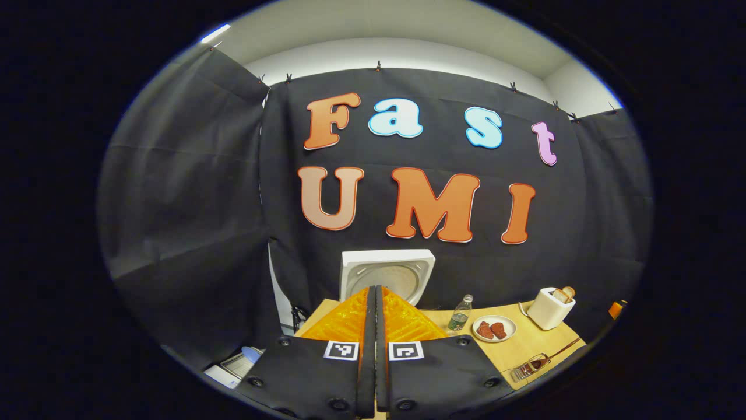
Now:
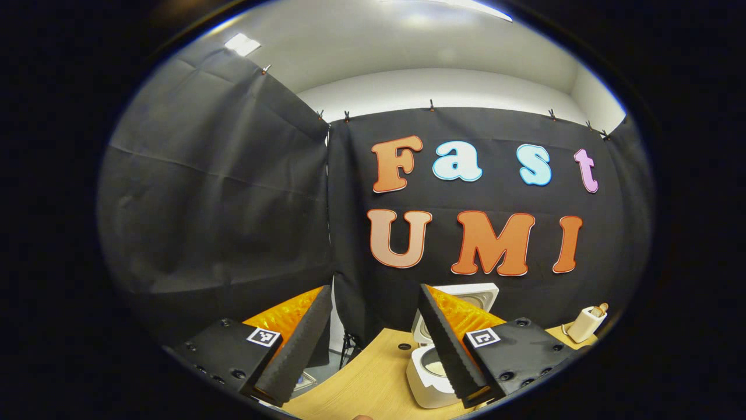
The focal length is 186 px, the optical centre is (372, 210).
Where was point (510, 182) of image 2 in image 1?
[453, 142]
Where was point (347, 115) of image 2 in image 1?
[289, 77]
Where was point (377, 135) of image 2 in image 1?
[316, 93]
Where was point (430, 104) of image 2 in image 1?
[377, 64]
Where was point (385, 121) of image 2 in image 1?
[324, 79]
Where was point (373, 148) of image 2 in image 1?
[308, 106]
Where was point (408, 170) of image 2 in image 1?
[341, 126]
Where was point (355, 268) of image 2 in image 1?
[290, 232]
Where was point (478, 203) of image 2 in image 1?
[416, 161]
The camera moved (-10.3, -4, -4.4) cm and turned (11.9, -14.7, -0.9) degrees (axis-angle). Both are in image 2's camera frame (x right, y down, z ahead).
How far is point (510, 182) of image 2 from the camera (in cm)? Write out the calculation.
Match in image 1: (453, 142)
Lens distortion: too large to triangulate
Depth ~ 66.5 cm
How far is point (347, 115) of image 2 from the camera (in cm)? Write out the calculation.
Match in image 1: (289, 77)
Lens distortion: too large to triangulate
Depth ~ 103.0 cm
